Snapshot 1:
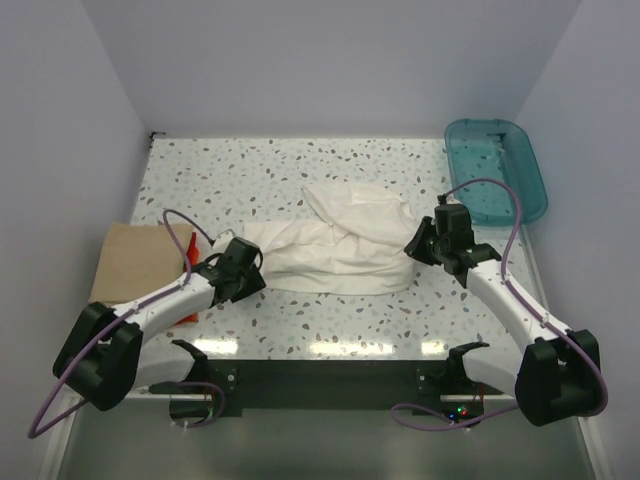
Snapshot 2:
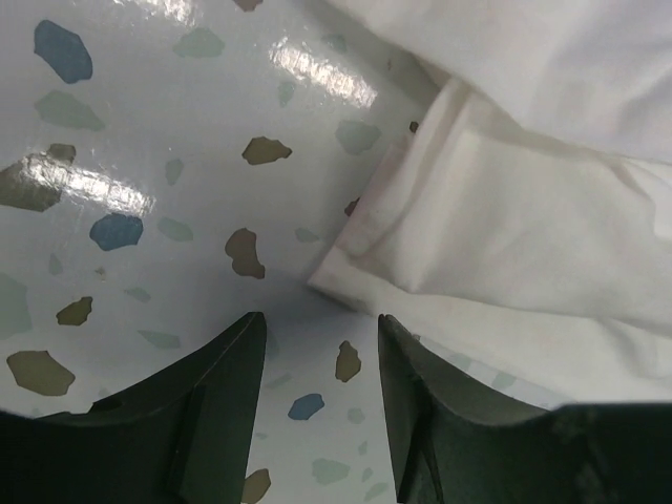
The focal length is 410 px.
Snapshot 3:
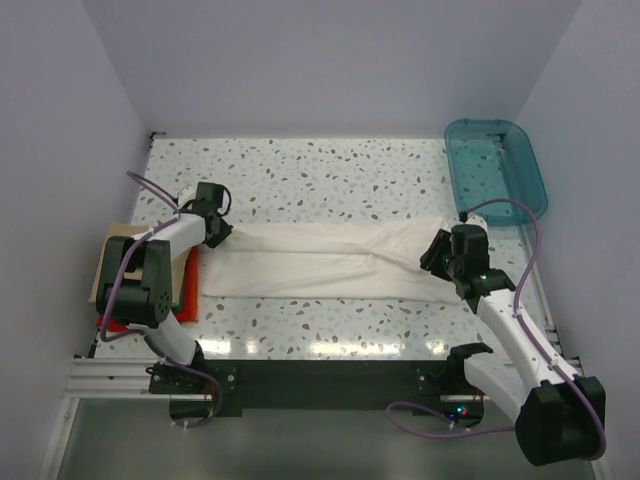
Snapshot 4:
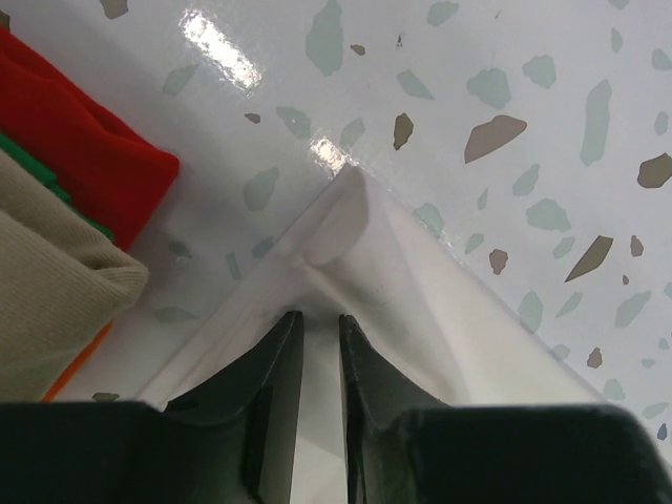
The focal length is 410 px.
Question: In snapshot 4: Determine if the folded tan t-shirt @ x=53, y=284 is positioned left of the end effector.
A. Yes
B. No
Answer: A.

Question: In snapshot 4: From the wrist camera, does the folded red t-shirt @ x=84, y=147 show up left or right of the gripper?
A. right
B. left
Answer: B.

